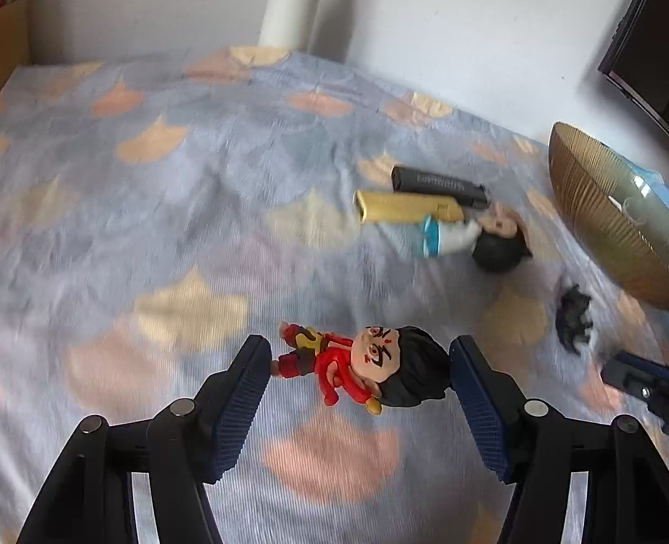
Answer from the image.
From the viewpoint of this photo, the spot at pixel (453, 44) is 12.7 inches away.
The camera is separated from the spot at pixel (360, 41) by 12.7 inches.
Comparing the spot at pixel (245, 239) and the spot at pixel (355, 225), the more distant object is the spot at pixel (355, 225).
